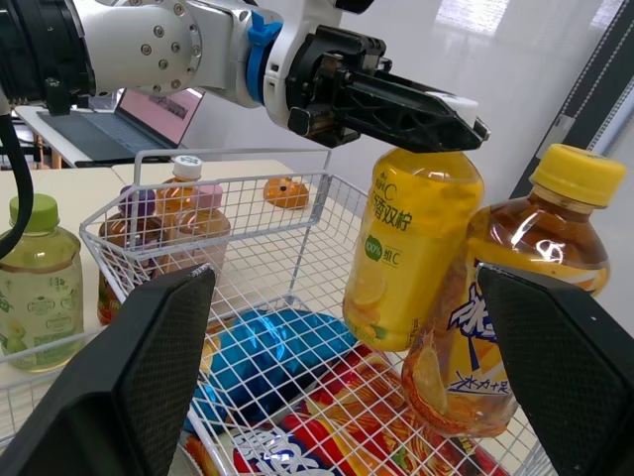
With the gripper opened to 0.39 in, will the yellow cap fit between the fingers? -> no
